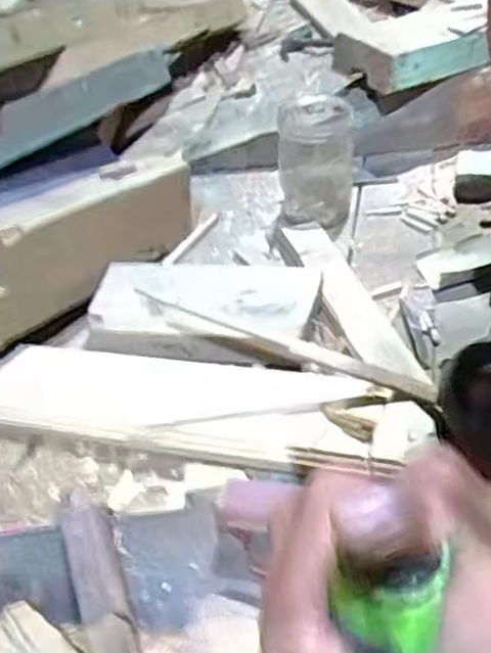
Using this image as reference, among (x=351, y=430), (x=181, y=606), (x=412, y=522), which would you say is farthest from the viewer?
(x=351, y=430)

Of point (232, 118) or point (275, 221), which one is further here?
point (232, 118)

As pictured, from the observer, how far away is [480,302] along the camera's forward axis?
31.24 inches

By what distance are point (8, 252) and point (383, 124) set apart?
0.622 m

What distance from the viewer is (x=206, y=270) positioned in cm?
78.9

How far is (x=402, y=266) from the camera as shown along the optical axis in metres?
0.865

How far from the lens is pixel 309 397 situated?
25.18 inches

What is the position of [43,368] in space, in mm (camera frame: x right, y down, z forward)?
(-215, 45, 744)

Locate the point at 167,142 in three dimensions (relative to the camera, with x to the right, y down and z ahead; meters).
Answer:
(-0.141, -0.335, 1.260)

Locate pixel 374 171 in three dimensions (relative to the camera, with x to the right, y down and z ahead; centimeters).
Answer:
(21.2, -25.4, 110.7)

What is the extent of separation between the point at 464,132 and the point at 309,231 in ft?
1.284

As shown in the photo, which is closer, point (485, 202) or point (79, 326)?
point (79, 326)

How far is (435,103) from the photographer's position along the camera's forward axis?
106.3 cm

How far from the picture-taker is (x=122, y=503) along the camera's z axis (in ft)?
2.054

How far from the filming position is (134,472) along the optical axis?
0.654m

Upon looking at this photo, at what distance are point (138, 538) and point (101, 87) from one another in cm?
60.7

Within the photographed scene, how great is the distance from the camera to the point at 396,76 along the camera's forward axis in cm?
99.6

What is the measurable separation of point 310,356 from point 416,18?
745mm

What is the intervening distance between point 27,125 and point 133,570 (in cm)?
57.4

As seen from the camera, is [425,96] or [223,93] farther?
[223,93]

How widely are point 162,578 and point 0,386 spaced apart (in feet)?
0.942

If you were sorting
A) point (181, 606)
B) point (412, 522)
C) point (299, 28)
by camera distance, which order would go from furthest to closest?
point (299, 28), point (181, 606), point (412, 522)

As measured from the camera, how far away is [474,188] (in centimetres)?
98.7
